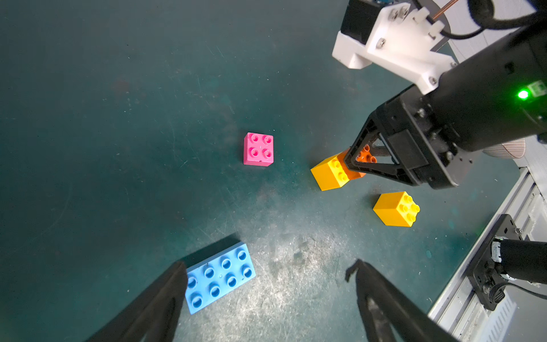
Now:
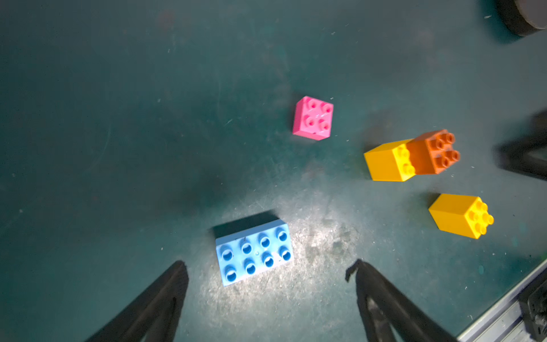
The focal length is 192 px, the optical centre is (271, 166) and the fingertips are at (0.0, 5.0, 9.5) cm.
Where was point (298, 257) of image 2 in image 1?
[263, 274]
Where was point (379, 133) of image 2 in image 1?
[319, 152]
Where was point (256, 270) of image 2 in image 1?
[220, 292]
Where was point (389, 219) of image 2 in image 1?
[340, 224]
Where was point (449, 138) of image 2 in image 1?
[365, 147]
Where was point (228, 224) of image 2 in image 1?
[192, 255]
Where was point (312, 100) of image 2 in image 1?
[254, 135]
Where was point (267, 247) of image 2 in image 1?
[229, 268]
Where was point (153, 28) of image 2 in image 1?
[109, 94]
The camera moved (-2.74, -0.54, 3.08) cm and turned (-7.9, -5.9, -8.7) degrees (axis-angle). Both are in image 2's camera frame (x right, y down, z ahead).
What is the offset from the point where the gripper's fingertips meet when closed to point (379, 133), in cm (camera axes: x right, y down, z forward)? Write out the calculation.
Match in image 1: (319, 152)
Lens distortion: small
Without the rotation = (319, 152) rotated by (7.9, 5.9, 8.7) degrees = (345, 134)
Parallax in x = 345 - 379 = -34 px
Pixels from centre = 345 - 271 = 74 px
Depth = (focal length * move right - pixels from centre * move ahead) / parallax = (192 * (-2.74) - 74 * 3.08) / (-34) = (-526.08 - 227.92) / (-34) = -754 / (-34) = 22.2 cm
Right of the camera: about 12.5 cm
Down from the camera: about -3.6 cm
From the fingertips = (right, down, depth) - fingertips = (12.5, -3.6, 22.2) - (0.0, 5.0, 9.5) = (12.5, -8.6, 12.7) cm
Between the fingers? no
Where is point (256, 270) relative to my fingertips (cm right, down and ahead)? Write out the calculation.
Match in image 1: (220, 292)
Lens distortion: small
Without the rotation = (220, 292) rotated by (7.9, 5.9, 8.7) degrees = (229, 248)
Parallax in x = 229 - 256 = -27 px
Pixels from centre = 229 - 271 = -42 px
Depth = (focal length * move right - pixels from centre * move ahead) / parallax = (192 * (-2.74) - (-42) * 3.08) / (-27) = (-526.08 - (-129.36)) / (-27) = -396.72 / (-27) = 14.7 cm
Right of the camera: about -1.1 cm
Down from the camera: about 7.4 cm
From the fingertips = (right, down, depth) - fingertips = (-1.1, 7.4, 14.7) - (0.0, 5.0, 9.5) = (-1.1, 2.4, 5.2) cm
Between the fingers? no
